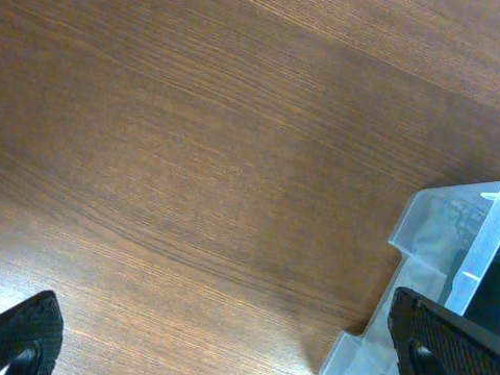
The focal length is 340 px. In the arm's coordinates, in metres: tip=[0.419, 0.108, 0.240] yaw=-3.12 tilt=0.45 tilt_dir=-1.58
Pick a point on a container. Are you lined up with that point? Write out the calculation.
Container: at (459, 220)
Where the gripper would land: (222, 219)
Gap right in the picture ~ 0.197 m
Gap up in the picture ~ 0.008 m
Picture right, in the arm's axes = (cos(yaw), sin(yaw)) = (cos(-3.12), sin(-3.12)) = (-1.000, -0.022)
Picture up, in the arm's axes = (-sin(yaw), cos(yaw)) = (0.022, -1.000)
Move = gap right * picture right + gap up * picture up = 0.197 * (-1.000, -0.022) + 0.008 * (0.022, -1.000) = (-0.197, -0.012) m
Goal = tip + move = (0.419, 0.108) + (-0.197, -0.012) = (0.222, 0.096) m
Length of the move = sqrt((-0.197)**2 + (-0.012)**2) = 0.197 m
Lined up (within 0.02 m)? 0.197 >= 0.02, so no
